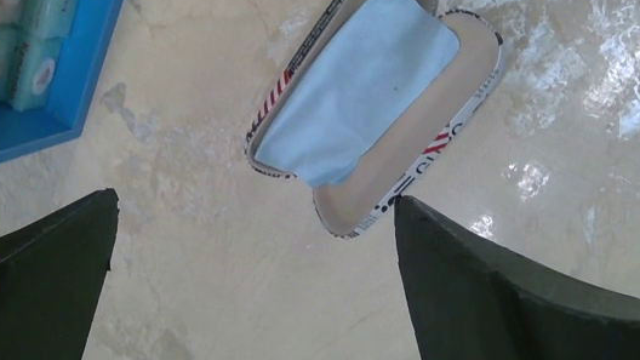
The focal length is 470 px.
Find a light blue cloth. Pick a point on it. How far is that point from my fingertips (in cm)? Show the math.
Where the fingertips would meet: pixel (254, 199), depth: about 14.8 cm
Light blue cloth: pixel (392, 47), depth: about 28.3 cm
Forward = object depth - fingertip depth = 28.3 - 14.8 = 13.5 cm
Right of the fingertips: about 7.5 cm
Down from the fingertips: about -6.8 cm
Distance = sqrt(forward^2 + right^2 + down^2) = sqrt(13.5^2 + 7.5^2 + (-6.8)^2) = 16.9 cm
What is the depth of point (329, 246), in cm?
35.5
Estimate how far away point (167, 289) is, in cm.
42.8
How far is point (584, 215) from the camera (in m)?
0.284
